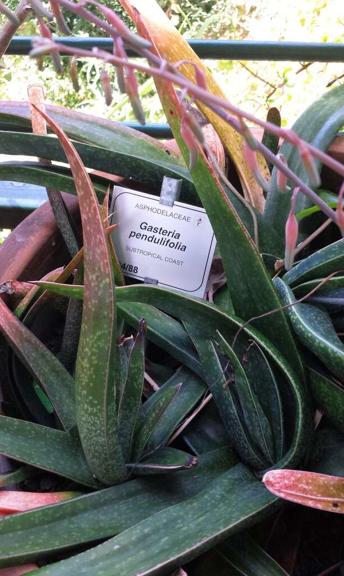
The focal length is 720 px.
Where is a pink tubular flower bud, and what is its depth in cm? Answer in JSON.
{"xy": [291, 234], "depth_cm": 30.3}
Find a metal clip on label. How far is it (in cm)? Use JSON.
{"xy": [168, 200], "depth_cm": 49.3}
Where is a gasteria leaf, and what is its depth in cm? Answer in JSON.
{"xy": [95, 336], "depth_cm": 36.6}
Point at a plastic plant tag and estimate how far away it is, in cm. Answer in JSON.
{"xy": [162, 241], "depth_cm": 50.2}
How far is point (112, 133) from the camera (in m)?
0.526
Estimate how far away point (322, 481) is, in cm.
37.1
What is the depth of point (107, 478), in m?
0.411
